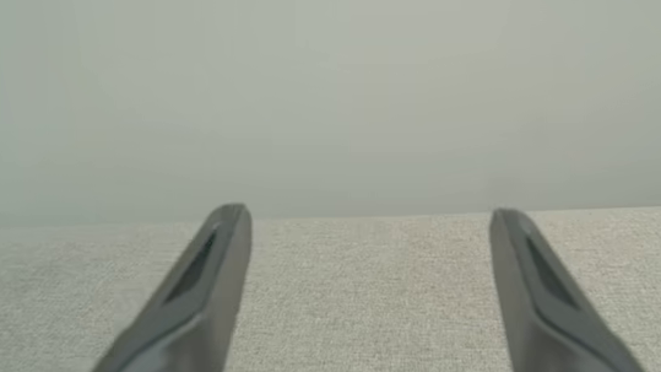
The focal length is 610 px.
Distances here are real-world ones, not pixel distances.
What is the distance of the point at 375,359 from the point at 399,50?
406mm

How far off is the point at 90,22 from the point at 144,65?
0.259 feet

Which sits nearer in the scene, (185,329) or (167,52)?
(185,329)

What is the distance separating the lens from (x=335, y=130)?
2.361ft

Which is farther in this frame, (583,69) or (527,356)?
(583,69)

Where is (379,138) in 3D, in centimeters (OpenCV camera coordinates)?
(5.9, -5.7, 71.2)

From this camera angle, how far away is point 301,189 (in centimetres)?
76.9

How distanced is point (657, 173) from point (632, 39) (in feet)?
0.530

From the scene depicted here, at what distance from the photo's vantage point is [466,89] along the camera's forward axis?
66.3 centimetres

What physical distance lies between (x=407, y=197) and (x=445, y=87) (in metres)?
0.149

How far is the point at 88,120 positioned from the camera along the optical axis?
2.567 ft

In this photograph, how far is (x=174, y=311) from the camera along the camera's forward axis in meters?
0.086

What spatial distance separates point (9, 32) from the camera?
74.3 centimetres

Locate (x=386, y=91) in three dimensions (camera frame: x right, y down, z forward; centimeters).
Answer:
(6.5, -10.8, 68.2)

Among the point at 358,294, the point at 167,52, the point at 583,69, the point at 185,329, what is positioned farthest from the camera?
the point at 167,52

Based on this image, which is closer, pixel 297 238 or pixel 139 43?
pixel 297 238

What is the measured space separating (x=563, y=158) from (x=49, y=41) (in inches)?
24.87

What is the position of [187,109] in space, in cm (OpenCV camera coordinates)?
(-17.7, -9.4, 74.5)

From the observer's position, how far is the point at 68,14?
71.4 centimetres

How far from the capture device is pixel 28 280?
0.466 m

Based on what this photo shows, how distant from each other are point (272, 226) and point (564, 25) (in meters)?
0.368

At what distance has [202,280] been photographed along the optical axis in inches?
3.64

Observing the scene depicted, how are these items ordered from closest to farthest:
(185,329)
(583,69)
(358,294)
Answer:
(185,329)
(358,294)
(583,69)
